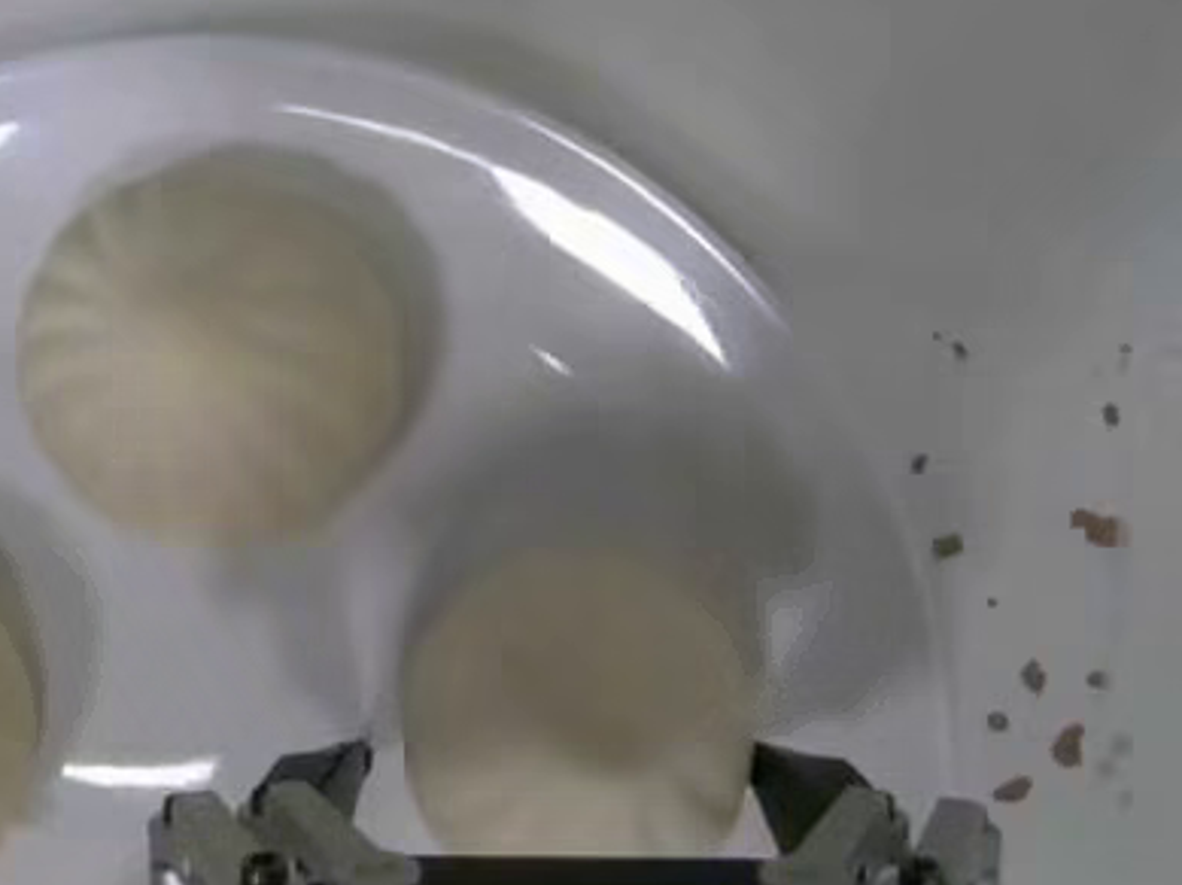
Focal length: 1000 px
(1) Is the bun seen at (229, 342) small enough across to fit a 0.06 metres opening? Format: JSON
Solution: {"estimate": false}
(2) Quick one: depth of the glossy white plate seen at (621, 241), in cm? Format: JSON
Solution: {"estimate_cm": 22.3}
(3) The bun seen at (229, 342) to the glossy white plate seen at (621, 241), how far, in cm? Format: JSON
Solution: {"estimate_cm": 8.9}
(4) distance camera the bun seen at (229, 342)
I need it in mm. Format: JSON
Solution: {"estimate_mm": 208}
